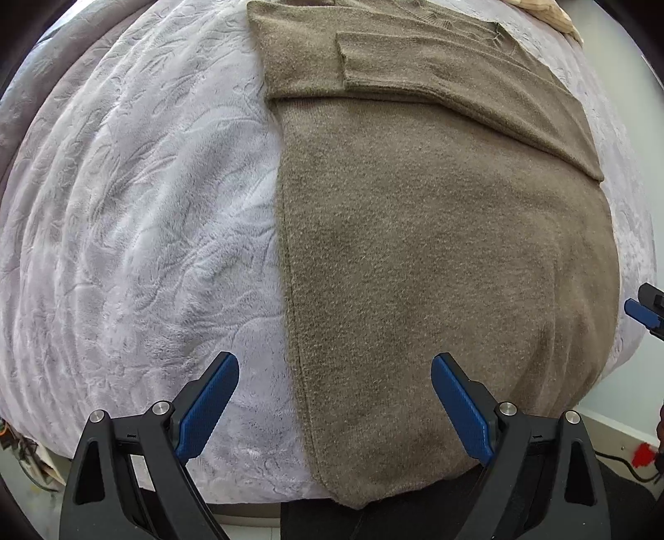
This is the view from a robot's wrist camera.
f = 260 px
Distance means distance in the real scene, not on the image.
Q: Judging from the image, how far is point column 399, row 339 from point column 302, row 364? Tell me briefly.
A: Looks like 2.2 inches.
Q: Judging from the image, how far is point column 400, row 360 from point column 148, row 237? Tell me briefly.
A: Looks like 6.9 inches.
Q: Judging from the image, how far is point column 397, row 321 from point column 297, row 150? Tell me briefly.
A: Looks like 4.6 inches.
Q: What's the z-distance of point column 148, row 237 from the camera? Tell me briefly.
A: Approximately 5.2 inches.
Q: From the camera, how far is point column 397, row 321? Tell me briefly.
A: About 5.6 inches.
